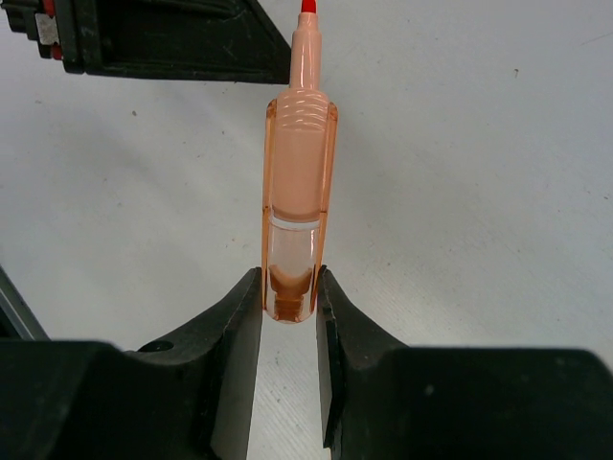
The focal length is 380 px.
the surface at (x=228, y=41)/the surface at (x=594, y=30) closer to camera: The surface at (x=228, y=41)
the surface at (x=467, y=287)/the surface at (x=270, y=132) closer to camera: The surface at (x=270, y=132)
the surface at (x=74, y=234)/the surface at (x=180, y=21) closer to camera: The surface at (x=180, y=21)
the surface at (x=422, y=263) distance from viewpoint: 350 mm
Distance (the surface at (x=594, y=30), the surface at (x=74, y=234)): 579 mm
